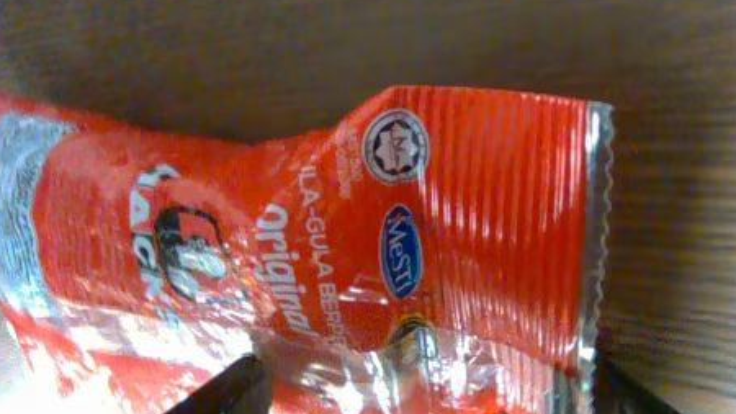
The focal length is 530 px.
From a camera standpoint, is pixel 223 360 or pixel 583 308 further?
pixel 223 360

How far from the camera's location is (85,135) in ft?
0.375

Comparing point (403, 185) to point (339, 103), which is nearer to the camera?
point (403, 185)

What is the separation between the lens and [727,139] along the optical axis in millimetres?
69

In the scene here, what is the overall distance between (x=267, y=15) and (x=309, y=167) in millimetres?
46

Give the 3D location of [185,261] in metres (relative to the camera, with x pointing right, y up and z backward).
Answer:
(-0.030, -0.009, -0.093)

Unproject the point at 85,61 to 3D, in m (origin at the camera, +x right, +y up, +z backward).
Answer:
(-0.074, 0.039, -0.147)

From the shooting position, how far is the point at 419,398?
0.283 ft

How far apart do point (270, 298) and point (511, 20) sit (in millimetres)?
57

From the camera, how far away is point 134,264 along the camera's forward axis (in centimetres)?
10.0

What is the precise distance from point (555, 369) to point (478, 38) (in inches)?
2.07

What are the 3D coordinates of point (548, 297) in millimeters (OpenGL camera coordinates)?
(24, -12, -69)

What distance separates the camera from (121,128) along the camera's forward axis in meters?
0.116

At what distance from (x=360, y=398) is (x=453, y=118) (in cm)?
5.0

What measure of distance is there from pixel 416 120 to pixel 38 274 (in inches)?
3.60

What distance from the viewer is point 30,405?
261mm

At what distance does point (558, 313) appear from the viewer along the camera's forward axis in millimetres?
70

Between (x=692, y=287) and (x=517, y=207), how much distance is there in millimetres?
36

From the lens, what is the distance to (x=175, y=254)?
3.69 inches

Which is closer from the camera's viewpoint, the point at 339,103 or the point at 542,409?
the point at 542,409

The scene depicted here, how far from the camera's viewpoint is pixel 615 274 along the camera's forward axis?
8.5 cm
